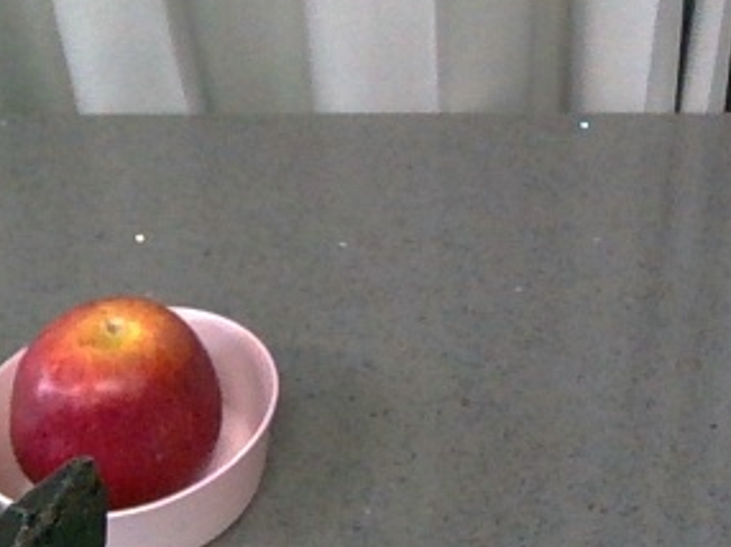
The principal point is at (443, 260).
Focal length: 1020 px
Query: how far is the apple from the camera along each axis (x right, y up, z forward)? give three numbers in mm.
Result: (-117, -46, 364)
